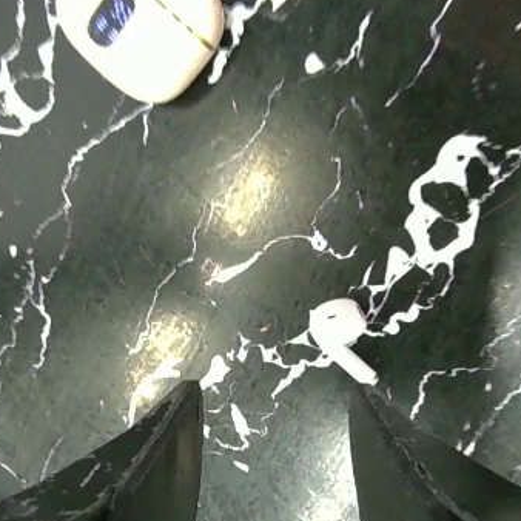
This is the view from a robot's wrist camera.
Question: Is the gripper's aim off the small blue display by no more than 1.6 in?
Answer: No

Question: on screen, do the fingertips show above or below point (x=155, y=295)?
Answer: In the image, the fingertips are below point (x=155, y=295).

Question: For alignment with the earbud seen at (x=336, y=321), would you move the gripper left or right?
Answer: Right, judging by the image.

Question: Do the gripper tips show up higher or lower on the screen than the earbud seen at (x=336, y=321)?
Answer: The gripper tips are lower in the photo.

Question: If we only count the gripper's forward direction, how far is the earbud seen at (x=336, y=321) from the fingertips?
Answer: That'd be 1.7 in.

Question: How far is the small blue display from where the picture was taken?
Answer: The depth is 7.4 in.

